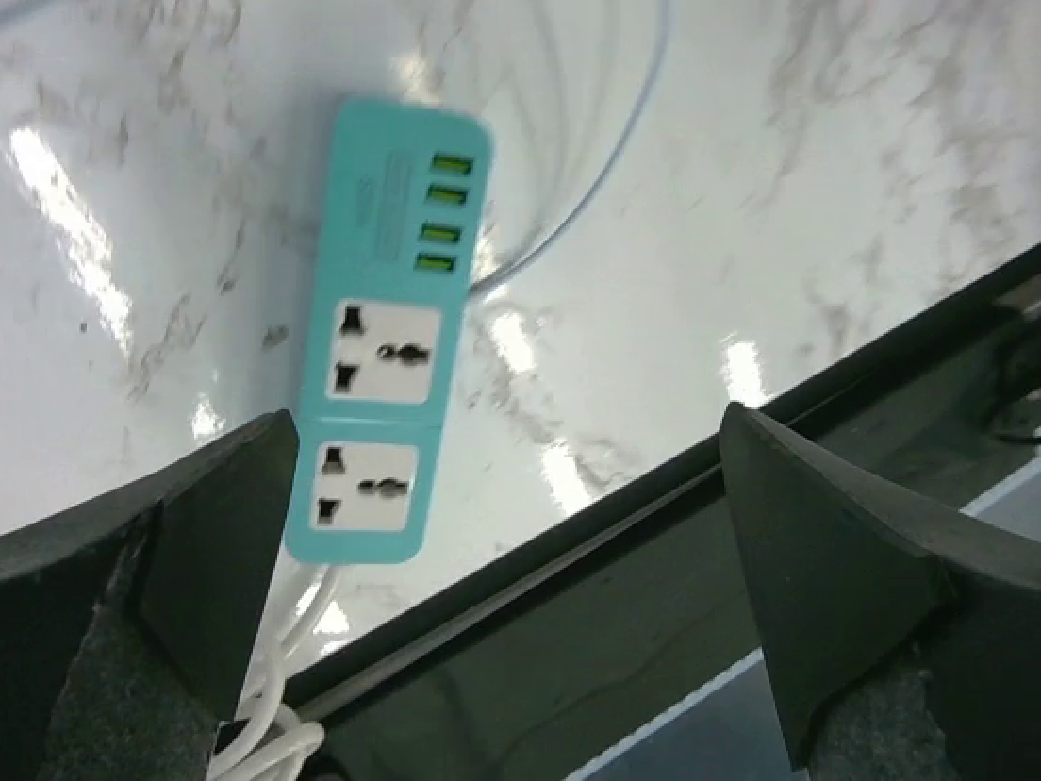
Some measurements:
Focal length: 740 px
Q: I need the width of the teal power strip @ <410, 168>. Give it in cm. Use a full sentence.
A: The estimated width of the teal power strip @ <410, 168> is 4.7 centimeters.
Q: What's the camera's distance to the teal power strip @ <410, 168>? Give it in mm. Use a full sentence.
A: The z-distance from the camera to the teal power strip @ <410, 168> is 224 millimeters.
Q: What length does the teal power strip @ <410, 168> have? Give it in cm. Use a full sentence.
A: The span of the teal power strip @ <410, 168> along its longest direction is 15.7 centimeters.
